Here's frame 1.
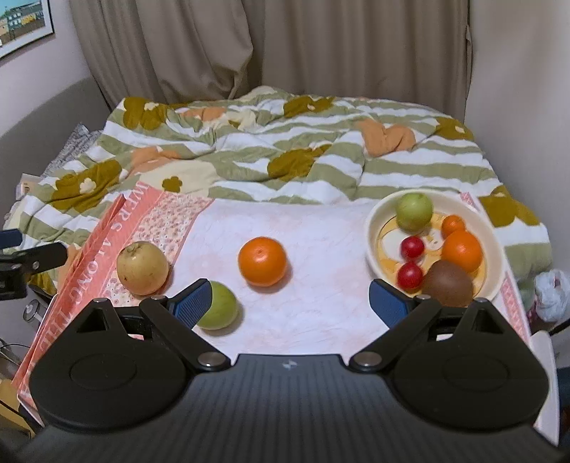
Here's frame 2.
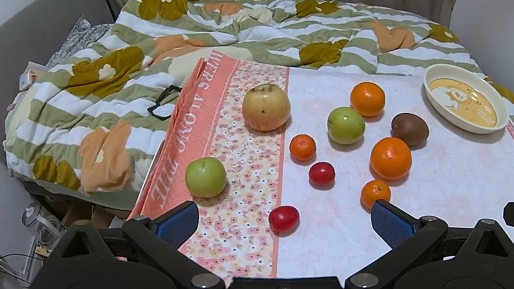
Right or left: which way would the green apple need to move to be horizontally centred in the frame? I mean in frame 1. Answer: left
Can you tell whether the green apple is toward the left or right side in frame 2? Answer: right
